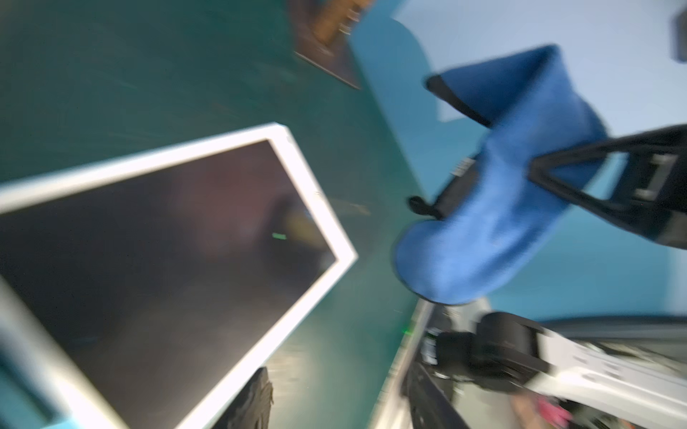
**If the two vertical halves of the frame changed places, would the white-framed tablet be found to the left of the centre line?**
No

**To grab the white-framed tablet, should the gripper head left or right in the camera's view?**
Left

